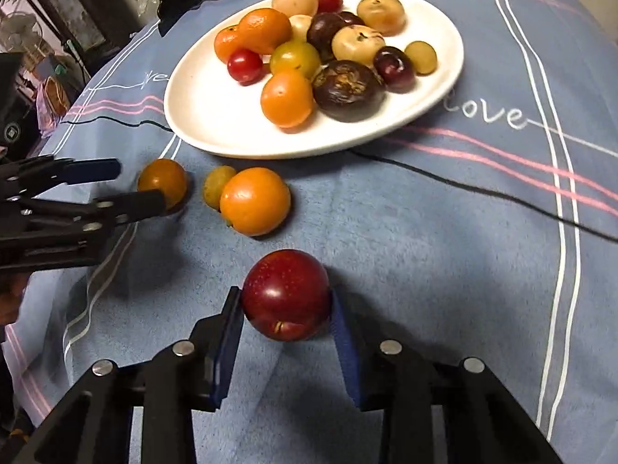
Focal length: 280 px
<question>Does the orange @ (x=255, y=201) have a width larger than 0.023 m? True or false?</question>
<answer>True.</answer>
